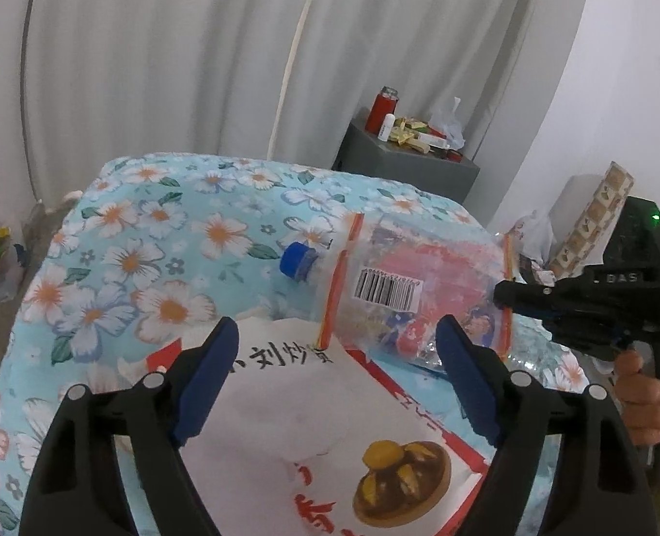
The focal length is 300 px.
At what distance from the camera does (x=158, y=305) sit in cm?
20.8

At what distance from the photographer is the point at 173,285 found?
0.745 ft

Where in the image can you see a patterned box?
(599,217)

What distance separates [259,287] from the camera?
10.02 inches

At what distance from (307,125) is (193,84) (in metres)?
0.478

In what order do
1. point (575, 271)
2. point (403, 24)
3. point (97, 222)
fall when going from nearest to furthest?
1. point (97, 222)
2. point (403, 24)
3. point (575, 271)

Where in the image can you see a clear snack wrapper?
(415, 294)

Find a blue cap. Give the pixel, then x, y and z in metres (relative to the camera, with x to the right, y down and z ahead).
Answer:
(299, 261), at (-0.026, -0.005, 0.258)

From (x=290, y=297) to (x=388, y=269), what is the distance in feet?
0.292

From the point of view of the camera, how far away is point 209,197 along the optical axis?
1.079 ft

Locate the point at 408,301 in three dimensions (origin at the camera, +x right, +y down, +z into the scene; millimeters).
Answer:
(57, 25, 210)

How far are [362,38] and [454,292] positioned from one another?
105.8cm

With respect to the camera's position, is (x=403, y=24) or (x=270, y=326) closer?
(x=270, y=326)

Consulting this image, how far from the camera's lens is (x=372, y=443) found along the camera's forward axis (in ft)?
0.454

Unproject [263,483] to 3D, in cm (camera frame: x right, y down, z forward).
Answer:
(-3.0, 9.8, 10.7)

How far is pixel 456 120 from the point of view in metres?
1.215

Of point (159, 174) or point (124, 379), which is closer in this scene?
point (124, 379)

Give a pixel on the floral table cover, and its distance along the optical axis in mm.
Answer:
(153, 246), 250 mm

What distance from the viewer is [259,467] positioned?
112 millimetres

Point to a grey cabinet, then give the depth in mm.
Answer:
(410, 168), 1010 mm

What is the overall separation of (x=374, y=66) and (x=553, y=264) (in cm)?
132.1

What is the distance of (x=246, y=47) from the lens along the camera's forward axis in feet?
2.586
